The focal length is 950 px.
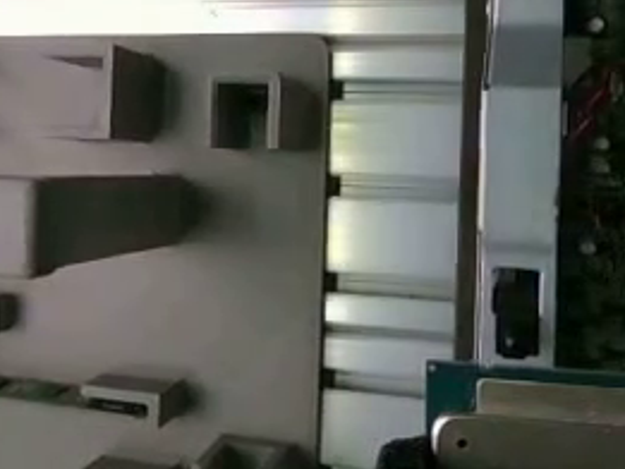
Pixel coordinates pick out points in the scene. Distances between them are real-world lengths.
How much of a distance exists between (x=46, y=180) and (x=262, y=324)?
134mm

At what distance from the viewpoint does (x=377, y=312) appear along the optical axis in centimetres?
36.5

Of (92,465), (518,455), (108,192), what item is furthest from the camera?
(92,465)

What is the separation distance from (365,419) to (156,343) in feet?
0.281

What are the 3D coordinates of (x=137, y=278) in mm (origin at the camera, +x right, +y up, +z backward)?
(-70, -17, -380)

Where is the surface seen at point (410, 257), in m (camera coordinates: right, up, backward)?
(0.035, -0.008, -0.360)

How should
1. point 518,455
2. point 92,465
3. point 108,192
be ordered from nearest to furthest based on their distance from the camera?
point 518,455 → point 108,192 → point 92,465

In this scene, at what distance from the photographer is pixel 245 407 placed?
0.375 metres

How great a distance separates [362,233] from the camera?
364mm

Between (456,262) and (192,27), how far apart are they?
137 millimetres

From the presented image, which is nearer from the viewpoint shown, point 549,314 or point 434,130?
point 549,314

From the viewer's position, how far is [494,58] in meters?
0.207

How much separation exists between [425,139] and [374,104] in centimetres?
2.3

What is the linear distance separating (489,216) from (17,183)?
12.6cm

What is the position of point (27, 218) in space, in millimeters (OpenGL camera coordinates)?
(-76, 4, -250)

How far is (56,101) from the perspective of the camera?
14.89 inches

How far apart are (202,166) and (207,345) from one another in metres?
0.070

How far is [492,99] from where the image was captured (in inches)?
7.89

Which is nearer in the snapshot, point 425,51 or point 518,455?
point 518,455

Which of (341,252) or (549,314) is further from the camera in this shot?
(341,252)

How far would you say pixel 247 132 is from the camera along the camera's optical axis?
0.355 m

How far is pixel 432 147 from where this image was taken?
0.353m

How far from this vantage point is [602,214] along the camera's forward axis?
1.069 feet
